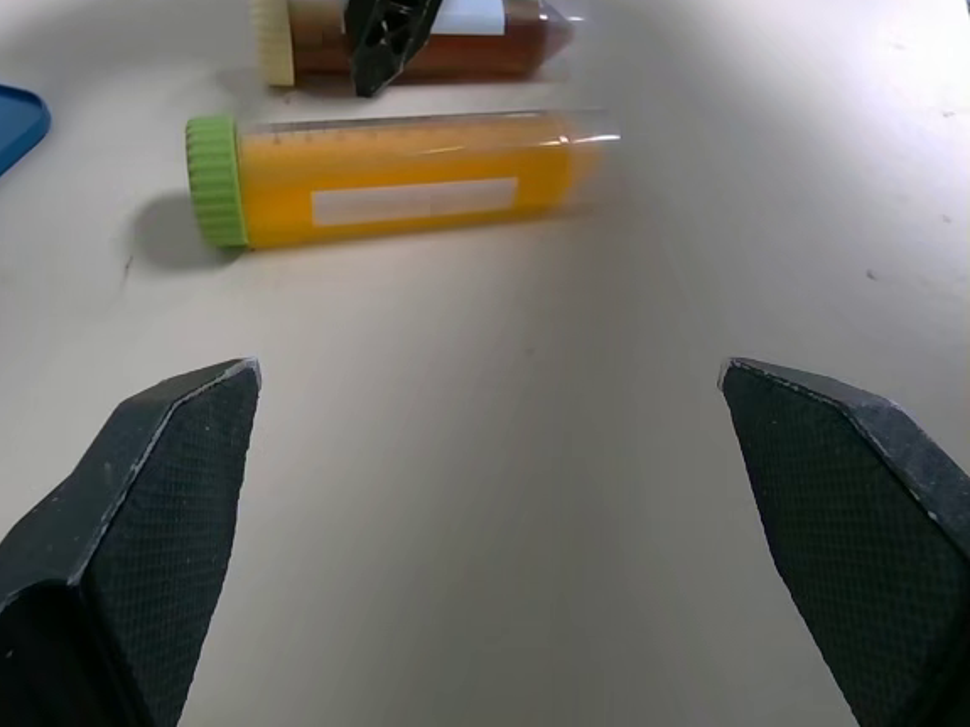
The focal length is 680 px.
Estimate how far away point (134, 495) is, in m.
0.062
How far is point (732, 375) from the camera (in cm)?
9.8
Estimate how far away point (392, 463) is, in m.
0.137
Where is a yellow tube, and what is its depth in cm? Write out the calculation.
Pixel: (316, 183)
Opposite edges: (191, 183), (581, 176)
Span in pixels = sqrt((581 - 191)^2 + (183 - 176)^2) = 390 px
Real span ≈ 10.5 cm
Distance from the camera = focal length * real span / span in pixels = 680 * 10.5 / 390 = 18.3 cm
